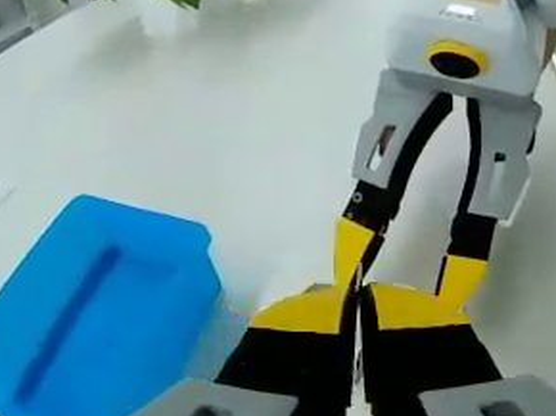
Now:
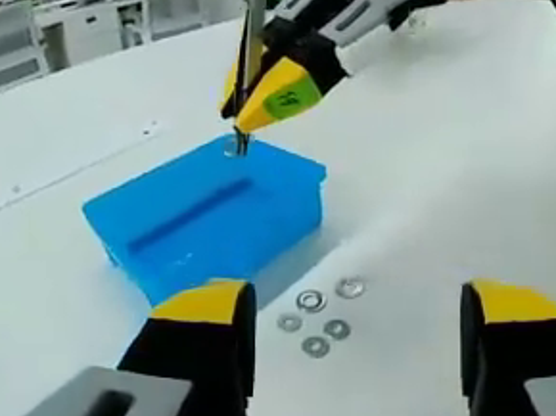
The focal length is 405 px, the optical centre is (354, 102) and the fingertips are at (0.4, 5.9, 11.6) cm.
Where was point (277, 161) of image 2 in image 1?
[147, 226]
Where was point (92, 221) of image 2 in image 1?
out of view
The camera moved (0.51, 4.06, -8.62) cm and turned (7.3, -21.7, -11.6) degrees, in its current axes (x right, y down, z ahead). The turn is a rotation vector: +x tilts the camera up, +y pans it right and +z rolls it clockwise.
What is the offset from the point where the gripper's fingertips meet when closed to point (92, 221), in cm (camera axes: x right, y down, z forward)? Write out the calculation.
Same point in image 1: out of view, so can't triangulate
Depth ≈ 23.9 cm
Right of the camera ≈ -18.9 cm
Down from the camera ≈ 8.6 cm
Offset = (right, down, depth) - fingertips = (-18.9, 8.6, 23.9) - (0.4, 5.9, 11.6) = (-19.3, 2.7, 12.3) cm
Is that point where the fingertips would close? no
